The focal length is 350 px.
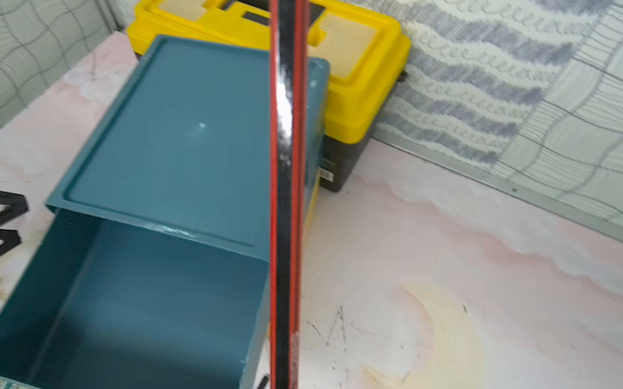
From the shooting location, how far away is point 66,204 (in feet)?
0.825

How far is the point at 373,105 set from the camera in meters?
0.421

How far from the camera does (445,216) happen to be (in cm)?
52.7

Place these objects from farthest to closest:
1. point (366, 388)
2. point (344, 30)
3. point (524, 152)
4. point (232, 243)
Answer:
point (524, 152), point (344, 30), point (366, 388), point (232, 243)

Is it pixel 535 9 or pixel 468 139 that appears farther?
pixel 468 139

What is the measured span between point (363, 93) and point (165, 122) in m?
0.213

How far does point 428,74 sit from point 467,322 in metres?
0.318

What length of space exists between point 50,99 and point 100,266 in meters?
0.503

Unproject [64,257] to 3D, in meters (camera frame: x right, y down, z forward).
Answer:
(-0.208, 0.049, 0.272)

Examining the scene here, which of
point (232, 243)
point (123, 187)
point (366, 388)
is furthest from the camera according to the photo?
point (366, 388)

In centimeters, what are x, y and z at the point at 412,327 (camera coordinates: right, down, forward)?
(12.5, 15.7, 44.1)

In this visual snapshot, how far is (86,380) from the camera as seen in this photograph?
254 mm

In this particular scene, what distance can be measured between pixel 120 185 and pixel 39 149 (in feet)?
1.455

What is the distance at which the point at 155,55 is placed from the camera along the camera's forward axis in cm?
34.6

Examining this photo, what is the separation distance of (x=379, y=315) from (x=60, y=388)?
1.136 ft

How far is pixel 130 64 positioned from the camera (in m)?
0.685

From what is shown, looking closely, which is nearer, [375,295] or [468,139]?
[375,295]

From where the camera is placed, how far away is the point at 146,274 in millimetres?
297

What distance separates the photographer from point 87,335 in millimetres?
271

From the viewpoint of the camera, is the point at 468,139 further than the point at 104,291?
Yes

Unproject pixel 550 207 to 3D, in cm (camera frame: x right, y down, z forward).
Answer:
(35.1, 2.1, 55.5)

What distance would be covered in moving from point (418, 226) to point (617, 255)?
0.260 metres

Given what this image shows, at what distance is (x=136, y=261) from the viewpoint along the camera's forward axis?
30.2 centimetres
